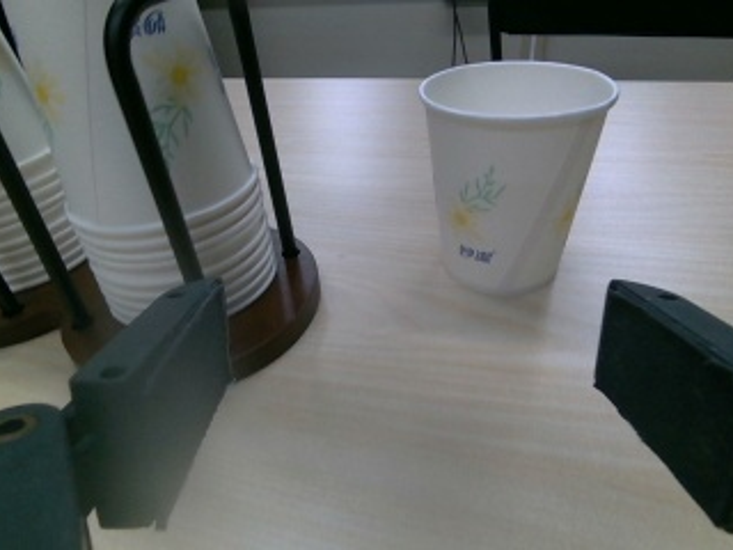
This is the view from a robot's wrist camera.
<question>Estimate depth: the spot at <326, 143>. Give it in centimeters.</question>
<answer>Its depth is about 37.5cm.</answer>
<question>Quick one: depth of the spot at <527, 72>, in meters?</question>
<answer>It's about 0.213m away.</answer>
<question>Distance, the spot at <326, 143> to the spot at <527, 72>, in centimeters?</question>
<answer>Approximately 19.1cm.</answer>
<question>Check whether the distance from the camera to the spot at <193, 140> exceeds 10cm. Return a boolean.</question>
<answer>true</answer>
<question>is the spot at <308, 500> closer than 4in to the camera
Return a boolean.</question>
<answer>false</answer>
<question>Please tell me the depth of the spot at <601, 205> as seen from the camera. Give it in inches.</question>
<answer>Around 10.6in.</answer>
